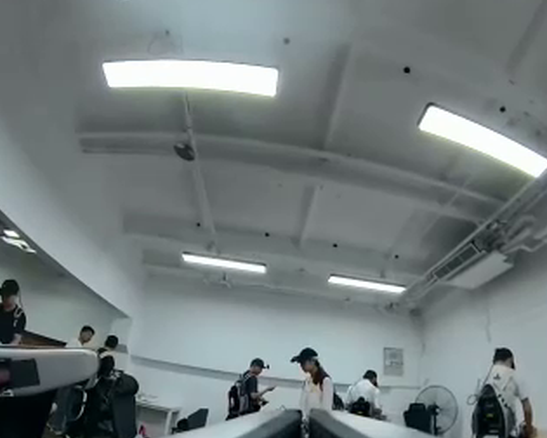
depth of point (329, 372) (m): 4.1
farther target (point (282, 291), point (125, 218)): point (282, 291)
depth order point (165, 63) vs point (276, 98) - farther: point (276, 98)
depth at point (122, 282) (m): 4.2
point (342, 120) depth estimate (m): 2.7
